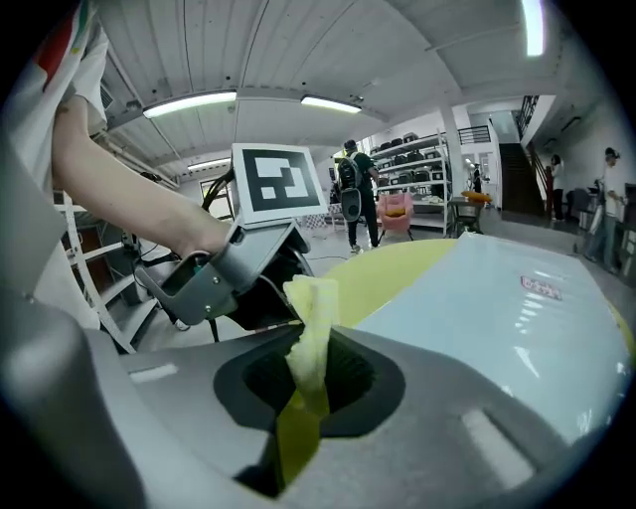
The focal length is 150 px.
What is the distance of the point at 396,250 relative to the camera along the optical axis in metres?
0.345

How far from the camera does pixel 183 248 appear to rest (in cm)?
10.3

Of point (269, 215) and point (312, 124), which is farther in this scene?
point (312, 124)

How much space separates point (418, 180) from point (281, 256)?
3.547 m

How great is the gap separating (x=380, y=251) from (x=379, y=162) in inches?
155.01

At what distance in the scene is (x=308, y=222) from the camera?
3763 millimetres

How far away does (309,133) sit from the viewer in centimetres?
344.1

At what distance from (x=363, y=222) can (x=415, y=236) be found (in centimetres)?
187.3

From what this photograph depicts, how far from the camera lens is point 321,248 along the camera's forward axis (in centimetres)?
286.4

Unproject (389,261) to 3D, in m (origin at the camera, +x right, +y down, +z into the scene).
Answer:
(0.159, 0.023, 0.300)

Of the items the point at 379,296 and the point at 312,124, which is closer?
the point at 379,296

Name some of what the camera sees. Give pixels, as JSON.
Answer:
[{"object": "person", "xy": [366, 171]}, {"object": "binder", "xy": [497, 297]}]

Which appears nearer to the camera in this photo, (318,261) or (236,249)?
(236,249)

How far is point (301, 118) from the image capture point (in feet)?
8.779

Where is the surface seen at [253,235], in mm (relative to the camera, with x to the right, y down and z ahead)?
(-39, -10, 94)

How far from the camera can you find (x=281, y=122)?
2705mm

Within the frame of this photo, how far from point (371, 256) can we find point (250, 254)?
0.298 metres

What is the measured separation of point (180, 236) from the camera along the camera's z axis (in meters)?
0.101
